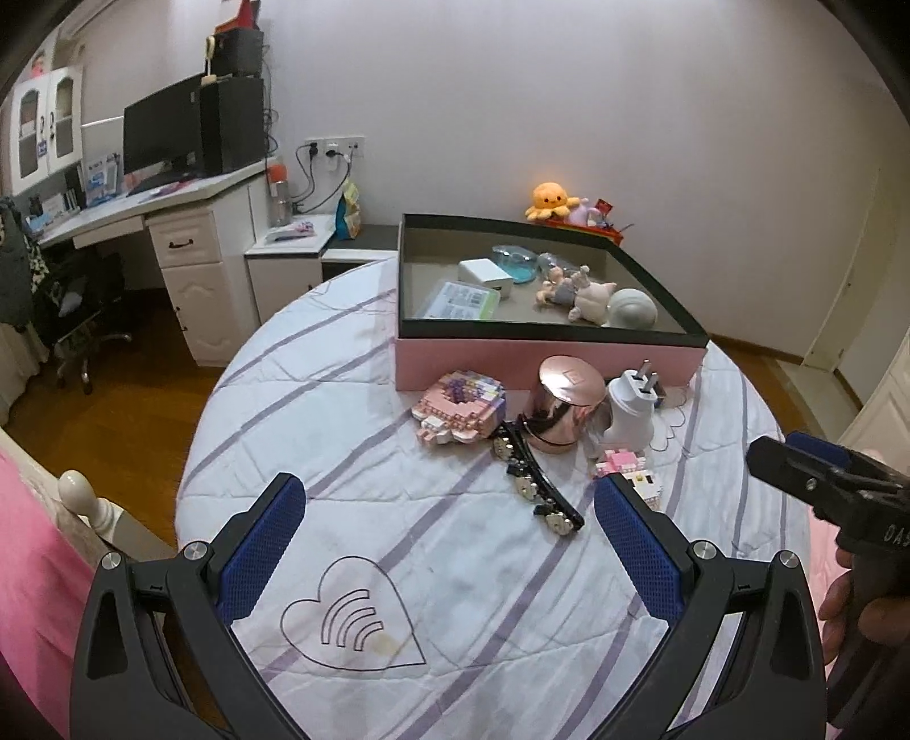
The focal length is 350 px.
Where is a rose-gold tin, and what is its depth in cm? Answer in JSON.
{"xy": [570, 389], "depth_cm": 20.4}
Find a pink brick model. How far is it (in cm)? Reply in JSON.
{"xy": [462, 407], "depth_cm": 21.4}
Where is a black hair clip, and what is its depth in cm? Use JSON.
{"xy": [510, 445], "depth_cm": 21.6}
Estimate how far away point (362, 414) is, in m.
0.231
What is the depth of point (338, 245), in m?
1.181
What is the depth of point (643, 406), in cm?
20.1
